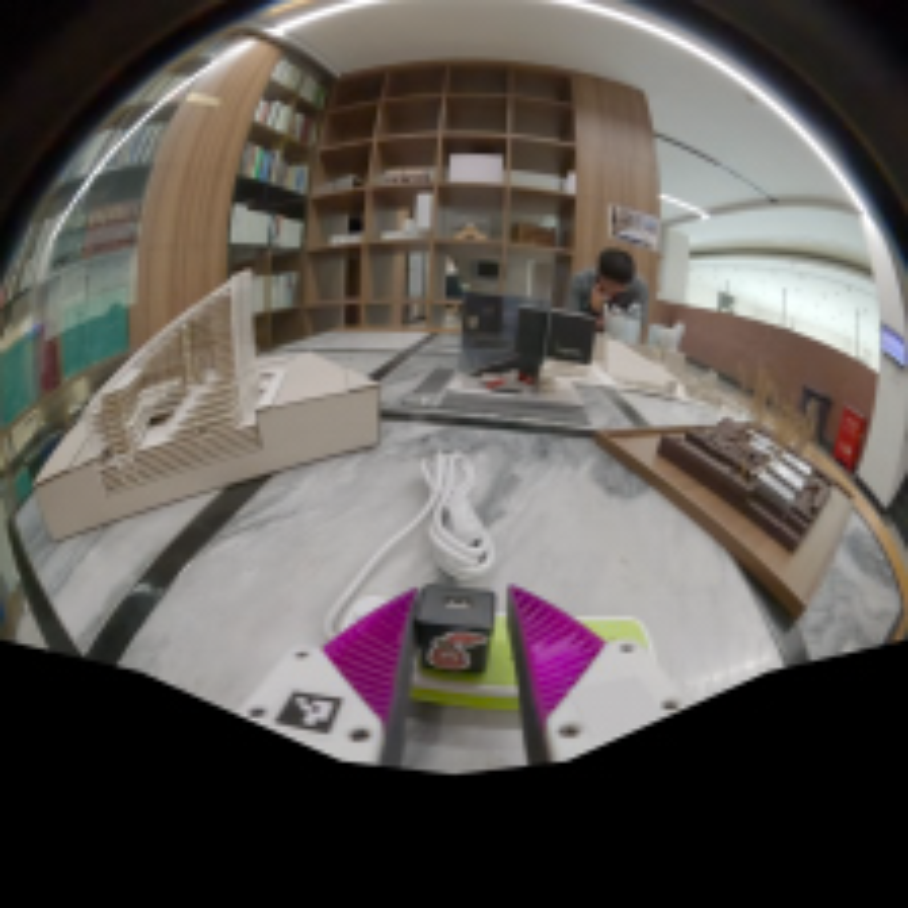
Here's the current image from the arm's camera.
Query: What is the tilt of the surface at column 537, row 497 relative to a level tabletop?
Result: 0 degrees
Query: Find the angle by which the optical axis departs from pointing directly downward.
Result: 63 degrees
